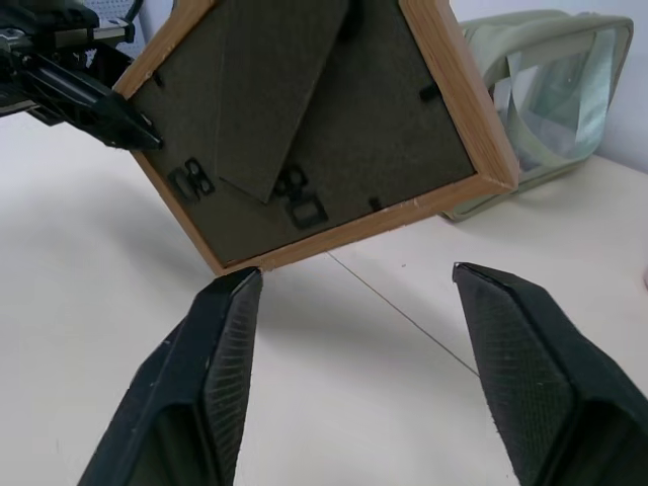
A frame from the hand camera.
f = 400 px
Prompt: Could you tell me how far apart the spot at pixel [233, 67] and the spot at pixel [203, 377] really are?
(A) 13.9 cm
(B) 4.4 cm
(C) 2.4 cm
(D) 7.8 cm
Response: A

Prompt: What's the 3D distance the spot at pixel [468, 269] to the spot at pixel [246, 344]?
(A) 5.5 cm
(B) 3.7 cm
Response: A

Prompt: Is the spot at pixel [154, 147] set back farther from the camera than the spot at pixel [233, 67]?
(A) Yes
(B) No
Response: A

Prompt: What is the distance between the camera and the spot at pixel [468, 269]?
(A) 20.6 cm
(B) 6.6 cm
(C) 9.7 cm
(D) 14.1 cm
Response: C

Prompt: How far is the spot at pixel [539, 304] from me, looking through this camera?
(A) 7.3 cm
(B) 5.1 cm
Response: A

